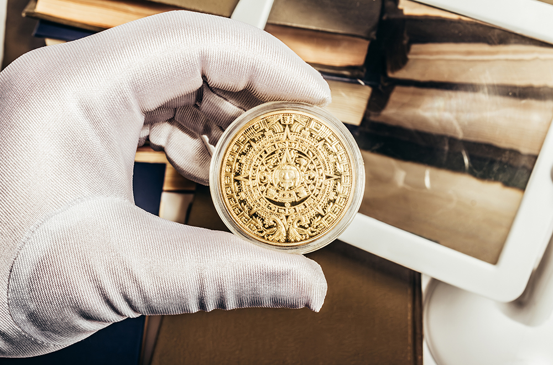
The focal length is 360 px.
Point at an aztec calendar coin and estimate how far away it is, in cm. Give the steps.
Pixel: (287, 176)
Endpoints: (213, 155), (361, 197)
Span in pixels = √((361 − 213)² + (197 − 155)²) = 154 px
Physical span ≈ 4.5 cm
Distance = focal length × physical span ÷ span in pixels = 360 × 4.5 ÷ 154 = 10.5 cm
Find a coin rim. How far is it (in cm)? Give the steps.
Pixel: (310, 114)
Endpoints: (215, 148), (362, 197)
Span in pixels = √((362 − 215)² + (197 − 148)²) = 155 px
Physical span ≈ 4.6 cm
Distance = focal length × physical span ÷ span in pixels = 360 × 4.6 ÷ 155 = 10.7 cm
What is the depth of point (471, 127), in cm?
11.4
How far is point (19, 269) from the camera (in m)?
0.09
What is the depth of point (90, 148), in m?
0.09
